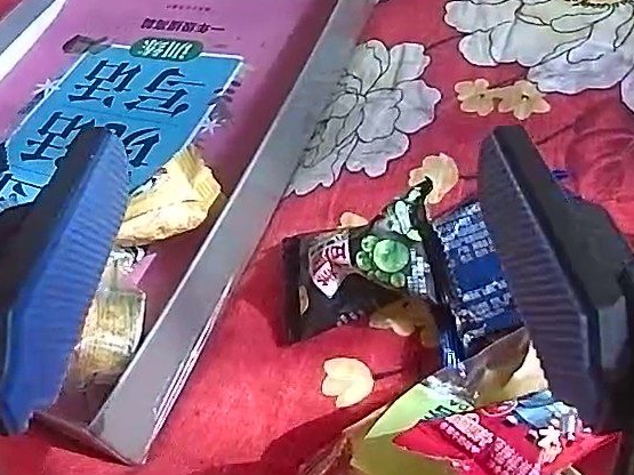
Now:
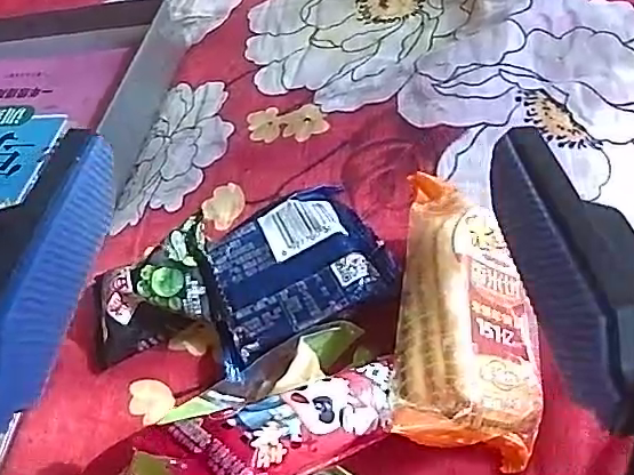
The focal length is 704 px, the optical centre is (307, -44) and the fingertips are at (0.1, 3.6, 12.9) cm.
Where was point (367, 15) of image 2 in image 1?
out of view
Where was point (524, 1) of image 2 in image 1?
out of view
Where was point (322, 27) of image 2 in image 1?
[528, 3]
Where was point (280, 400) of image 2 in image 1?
[547, 395]
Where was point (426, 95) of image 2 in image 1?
out of view
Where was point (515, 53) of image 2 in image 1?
out of view
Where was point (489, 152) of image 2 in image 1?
out of view
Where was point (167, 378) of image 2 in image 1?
[367, 358]
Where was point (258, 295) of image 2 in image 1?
[488, 278]
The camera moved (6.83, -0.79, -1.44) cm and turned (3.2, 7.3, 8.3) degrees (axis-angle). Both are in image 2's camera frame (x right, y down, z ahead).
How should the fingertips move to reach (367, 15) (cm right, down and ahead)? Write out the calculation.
Same point in image 1: out of view, so can't triangulate
Estimated depth ~ 39.4 cm
Right of the camera = (x - centre x) * depth / focal length = (367 - 307) * 39.4 / 704 = 3.4 cm
Down from the camera = (y - centre y) * depth / focal length = (15 - (-44)) * 39.4 / 704 = 3.3 cm
Offset = (right, down, depth) - fingertips = (3.4, 3.3, 39.4) - (0.1, 3.6, 12.9) = (3.3, -0.3, 26.5) cm
Between the fingers? no
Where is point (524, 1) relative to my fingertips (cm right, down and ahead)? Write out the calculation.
Same point in image 1: out of view, so can't triangulate
Estimated depth ~ 33.0 cm
Right of the camera ~ 10.5 cm
Down from the camera ~ 2.2 cm
Offset = (right, down, depth) - fingertips = (10.5, 2.2, 33.0) - (0.1, 3.6, 12.9) = (10.4, -1.4, 20.1) cm
Between the fingers? no
